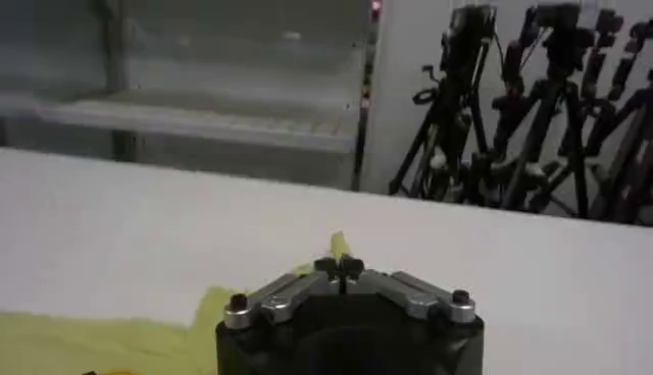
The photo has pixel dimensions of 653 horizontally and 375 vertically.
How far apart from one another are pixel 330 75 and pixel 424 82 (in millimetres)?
376

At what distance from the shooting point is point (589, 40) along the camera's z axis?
0.848 metres

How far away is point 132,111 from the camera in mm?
952

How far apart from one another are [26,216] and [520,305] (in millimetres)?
441

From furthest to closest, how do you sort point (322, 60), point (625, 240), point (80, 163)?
1. point (322, 60)
2. point (80, 163)
3. point (625, 240)

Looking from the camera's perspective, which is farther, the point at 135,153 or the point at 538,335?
the point at 135,153

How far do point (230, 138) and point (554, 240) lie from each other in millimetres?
755

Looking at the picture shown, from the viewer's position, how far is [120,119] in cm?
89.9

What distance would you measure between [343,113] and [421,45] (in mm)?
443

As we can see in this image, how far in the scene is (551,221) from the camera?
1.252 ft

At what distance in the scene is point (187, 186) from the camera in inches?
15.68

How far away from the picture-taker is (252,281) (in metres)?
0.257

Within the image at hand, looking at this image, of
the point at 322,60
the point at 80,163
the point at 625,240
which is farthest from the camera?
the point at 322,60

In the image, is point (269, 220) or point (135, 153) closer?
point (269, 220)

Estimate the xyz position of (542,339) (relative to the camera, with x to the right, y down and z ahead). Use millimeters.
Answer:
(142, 97, 223)

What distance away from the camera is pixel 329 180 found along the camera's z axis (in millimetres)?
1264

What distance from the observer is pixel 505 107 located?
88.9 cm

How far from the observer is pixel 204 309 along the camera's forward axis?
22.8 cm

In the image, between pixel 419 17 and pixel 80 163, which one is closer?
pixel 80 163

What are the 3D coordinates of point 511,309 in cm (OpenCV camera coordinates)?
(13.4, 8.5, 24.8)

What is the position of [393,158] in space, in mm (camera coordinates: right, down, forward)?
(258, -146, 1390)

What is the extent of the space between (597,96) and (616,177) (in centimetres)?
27.3

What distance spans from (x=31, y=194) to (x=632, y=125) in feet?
4.525
